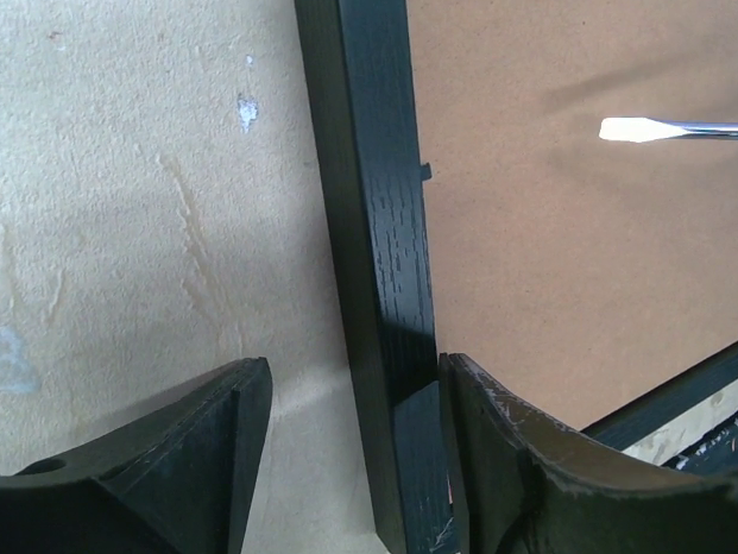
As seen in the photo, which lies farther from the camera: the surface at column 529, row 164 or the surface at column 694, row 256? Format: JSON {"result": "surface at column 694, row 256"}
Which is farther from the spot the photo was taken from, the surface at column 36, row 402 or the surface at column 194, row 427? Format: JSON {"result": "surface at column 36, row 402"}
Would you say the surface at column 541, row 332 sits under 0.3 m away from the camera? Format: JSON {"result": true}
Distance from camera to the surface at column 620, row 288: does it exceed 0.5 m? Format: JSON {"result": false}
